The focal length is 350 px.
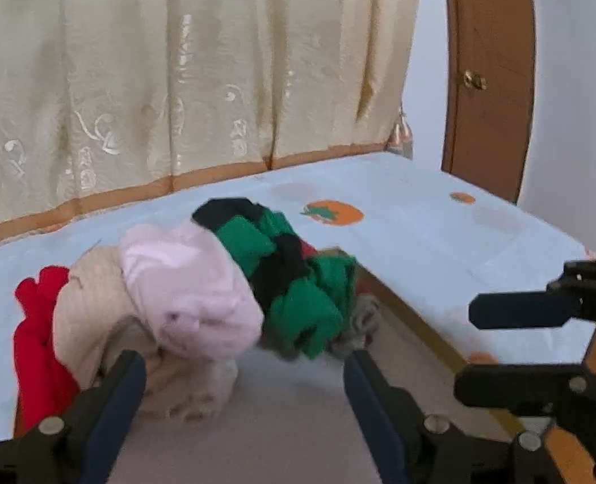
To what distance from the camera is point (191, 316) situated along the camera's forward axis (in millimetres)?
161

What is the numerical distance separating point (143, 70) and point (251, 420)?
481 millimetres

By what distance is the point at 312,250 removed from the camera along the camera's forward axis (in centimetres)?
29.1

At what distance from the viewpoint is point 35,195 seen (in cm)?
40.8

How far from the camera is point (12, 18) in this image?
270mm

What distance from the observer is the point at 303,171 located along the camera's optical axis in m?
0.65

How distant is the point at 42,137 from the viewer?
0.38 m

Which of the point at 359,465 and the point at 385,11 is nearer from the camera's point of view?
the point at 359,465

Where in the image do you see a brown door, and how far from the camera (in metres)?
(486, 49), 0.973 metres

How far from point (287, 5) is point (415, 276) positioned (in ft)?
1.55

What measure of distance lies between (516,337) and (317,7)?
57.2 cm

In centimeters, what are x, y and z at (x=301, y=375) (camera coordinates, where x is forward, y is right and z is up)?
(24.6, 0.5, -9.9)

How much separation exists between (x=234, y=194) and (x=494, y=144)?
3.918 feet

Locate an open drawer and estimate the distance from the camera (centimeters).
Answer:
(418, 327), 26.3 centimeters

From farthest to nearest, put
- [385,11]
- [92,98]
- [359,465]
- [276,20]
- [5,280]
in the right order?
[385,11], [276,20], [92,98], [5,280], [359,465]

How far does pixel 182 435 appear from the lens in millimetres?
193

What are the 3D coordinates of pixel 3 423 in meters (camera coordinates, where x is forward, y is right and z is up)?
(0.167, -0.222, -0.140)

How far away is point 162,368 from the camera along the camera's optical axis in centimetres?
16.9
